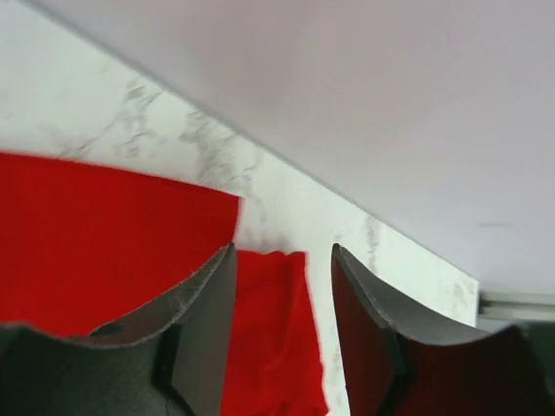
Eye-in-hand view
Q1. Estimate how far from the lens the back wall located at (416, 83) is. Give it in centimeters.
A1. roughly 16.7 centimeters

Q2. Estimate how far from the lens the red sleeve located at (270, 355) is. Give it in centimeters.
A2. roughly 23.1 centimeters

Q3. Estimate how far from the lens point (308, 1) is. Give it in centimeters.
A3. roughly 14.2 centimeters

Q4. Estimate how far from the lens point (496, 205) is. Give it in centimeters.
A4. roughly 25.3 centimeters

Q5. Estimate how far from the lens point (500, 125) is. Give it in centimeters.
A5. roughly 17.7 centimeters

